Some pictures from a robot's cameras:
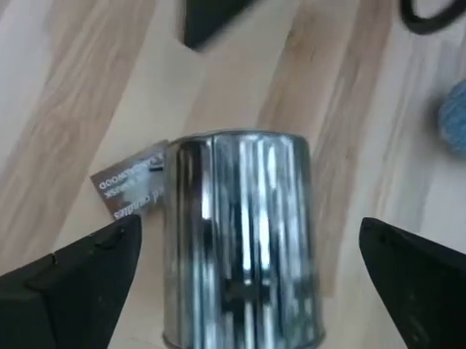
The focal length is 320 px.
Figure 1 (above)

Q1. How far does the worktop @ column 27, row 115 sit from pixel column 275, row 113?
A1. 16.0 cm.

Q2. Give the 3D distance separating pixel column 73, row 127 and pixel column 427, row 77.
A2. 25.5 cm.

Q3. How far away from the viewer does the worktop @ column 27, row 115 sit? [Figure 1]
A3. 19.3 cm.

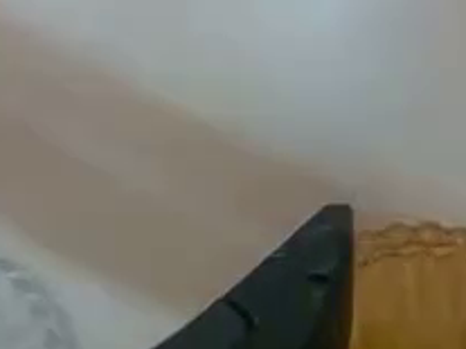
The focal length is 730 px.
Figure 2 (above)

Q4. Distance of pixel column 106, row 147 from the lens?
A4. 15.6 cm.

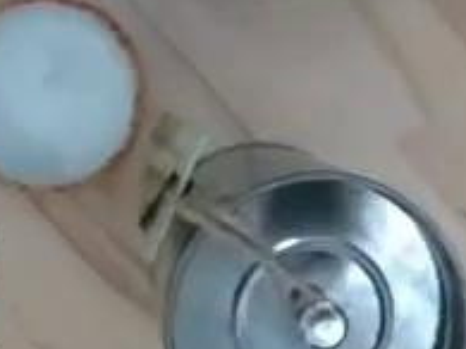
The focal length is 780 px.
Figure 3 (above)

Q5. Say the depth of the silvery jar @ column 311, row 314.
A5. 19.4 cm.

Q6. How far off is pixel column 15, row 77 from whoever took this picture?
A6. 23.2 cm.

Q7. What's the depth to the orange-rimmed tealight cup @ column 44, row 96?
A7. 23.5 cm.

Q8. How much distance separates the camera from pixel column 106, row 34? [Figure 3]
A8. 23.2 cm.

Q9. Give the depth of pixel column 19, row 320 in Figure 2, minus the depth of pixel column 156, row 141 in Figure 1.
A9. -4.7 cm.

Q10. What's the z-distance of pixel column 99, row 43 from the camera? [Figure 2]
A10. 15.7 cm.

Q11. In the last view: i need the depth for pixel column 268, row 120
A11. 27.6 cm.

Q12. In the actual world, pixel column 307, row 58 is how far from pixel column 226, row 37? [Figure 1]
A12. 6.0 cm.

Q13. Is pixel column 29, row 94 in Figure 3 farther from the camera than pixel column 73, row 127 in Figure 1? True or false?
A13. True.

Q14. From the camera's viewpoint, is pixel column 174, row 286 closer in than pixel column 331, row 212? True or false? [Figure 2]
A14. False.

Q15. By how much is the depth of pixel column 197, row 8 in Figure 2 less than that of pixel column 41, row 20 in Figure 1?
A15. 5.0 cm.

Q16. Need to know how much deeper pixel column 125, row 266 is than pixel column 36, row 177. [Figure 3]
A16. 4.0 cm.

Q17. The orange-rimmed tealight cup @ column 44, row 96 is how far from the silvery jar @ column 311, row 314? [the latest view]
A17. 10.5 cm.

